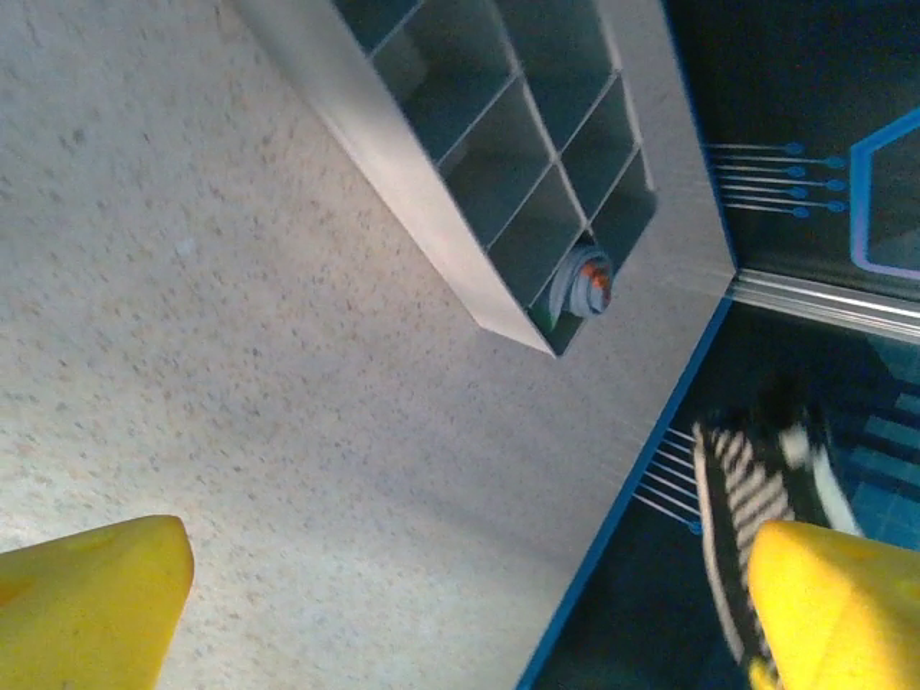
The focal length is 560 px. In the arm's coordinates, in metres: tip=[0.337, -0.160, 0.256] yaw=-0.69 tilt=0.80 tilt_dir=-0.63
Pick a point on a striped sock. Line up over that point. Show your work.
Striped sock: pixel (741, 495)
Where the gripper would land: (80, 262)
Gap right in the image ≈ 0.146 m
Gap up in the image ≈ -0.074 m
Image right, in the arm's axes = (cos(yaw), sin(yaw)) = (cos(-0.69), sin(-0.69)) = (0.771, -0.637)
Image up, in the arm's axes = (-sin(yaw), cos(yaw)) = (0.637, 0.771)
Move = gap right × image right + gap up × image up = 0.146 × (0.771, -0.637) + (-0.074) × (0.637, 0.771) = (0.065, -0.150) m
Goal = tip + move = (0.337, -0.160) + (0.065, -0.150) = (0.402, -0.310) m
Distance to move = √(0.065² + (-0.150)²) = 0.163 m
Already lined up (within 0.02 m)? 0.163 ≥ 0.02, so no
